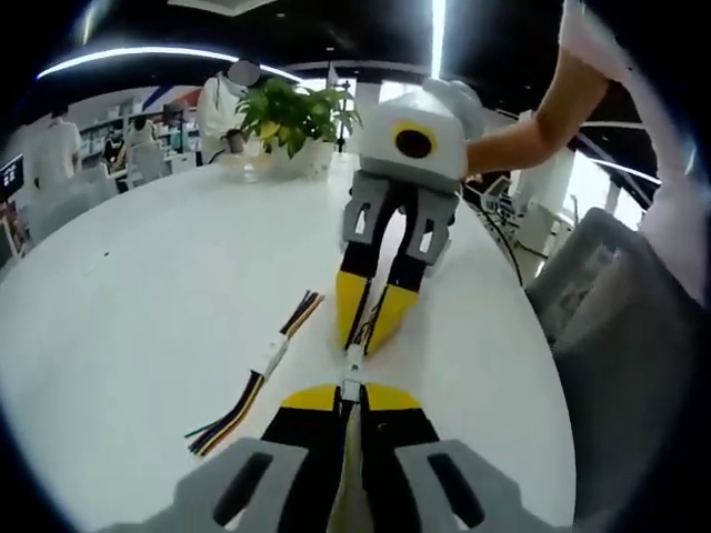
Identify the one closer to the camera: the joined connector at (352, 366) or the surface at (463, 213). The joined connector at (352, 366), it seems.
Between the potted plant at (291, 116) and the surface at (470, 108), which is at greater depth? I'd go with the potted plant at (291, 116).
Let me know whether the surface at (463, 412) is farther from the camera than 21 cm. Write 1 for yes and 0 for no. 0
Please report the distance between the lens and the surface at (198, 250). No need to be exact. Close to 25 cm.
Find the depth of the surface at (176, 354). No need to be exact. About 13 cm.
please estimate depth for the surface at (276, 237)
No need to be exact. 30 cm, roughly.
